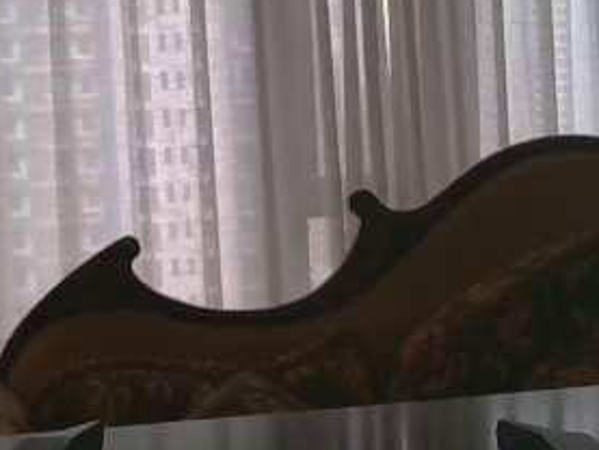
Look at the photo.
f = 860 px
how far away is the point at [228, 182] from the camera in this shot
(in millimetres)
Close to 2524 millimetres.
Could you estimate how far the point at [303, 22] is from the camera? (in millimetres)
About 2561 millimetres.
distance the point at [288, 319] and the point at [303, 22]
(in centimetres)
Just about 103.0 centimetres.
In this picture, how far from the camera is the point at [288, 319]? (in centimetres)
Maybe 193.5 centimetres.
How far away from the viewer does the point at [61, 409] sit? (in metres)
I'd estimate 1.605 metres.
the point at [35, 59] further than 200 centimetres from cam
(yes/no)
Yes
